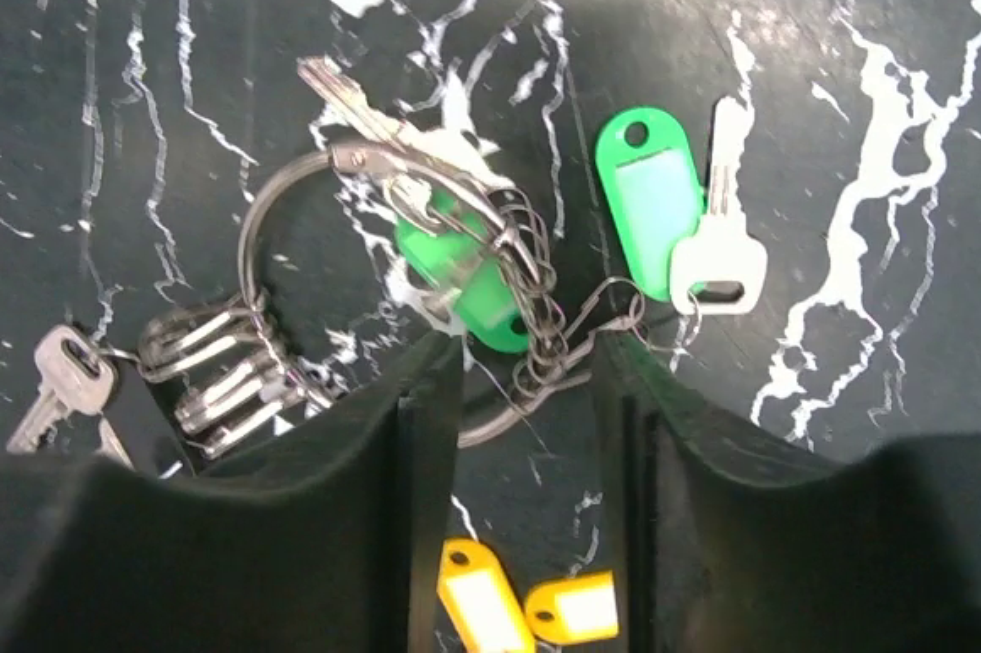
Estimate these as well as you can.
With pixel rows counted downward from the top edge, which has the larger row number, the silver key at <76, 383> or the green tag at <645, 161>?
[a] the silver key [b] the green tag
a
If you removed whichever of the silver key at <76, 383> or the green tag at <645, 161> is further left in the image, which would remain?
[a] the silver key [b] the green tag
b
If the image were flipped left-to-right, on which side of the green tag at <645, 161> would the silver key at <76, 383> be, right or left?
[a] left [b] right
b
